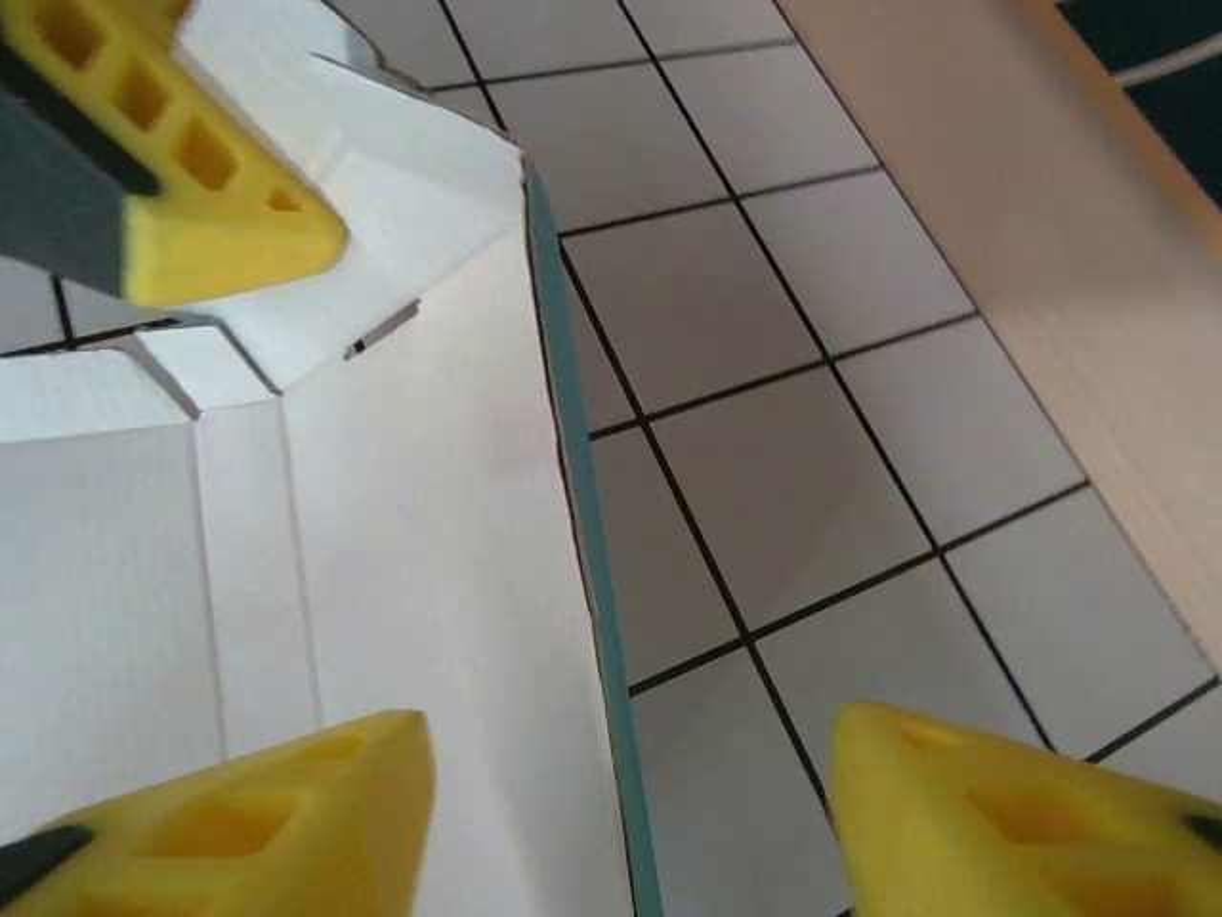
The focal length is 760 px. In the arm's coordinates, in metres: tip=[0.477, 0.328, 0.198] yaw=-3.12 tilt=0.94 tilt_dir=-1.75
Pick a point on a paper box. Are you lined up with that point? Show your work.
Paper box: at (405, 505)
Spot straight below the gripper: (558, 770)
Gap right in the picture ≈ -0.032 m
Gap up in the picture ≈ 0.057 m
Picture right, in the arm's axes = (cos(yaw), sin(yaw)) = (cos(-3.12), sin(-3.12)) = (-1.000, -0.022)
Picture up, in the arm's axes = (-sin(yaw), cos(yaw)) = (0.022, -1.000)
Move = gap right * picture right + gap up * picture up = -0.032 * (-1.000, -0.022) + 0.057 * (0.022, -1.000) = (0.033, -0.056) m
Goal = tip + move = (0.477, 0.328) + (0.033, -0.056) = (0.510, 0.272) m
Distance to move = sqrt(0.033^2 + (-0.056)^2) = 0.065 m
Lined up (within 0.02 m)? 0.065 >= 0.02, so no
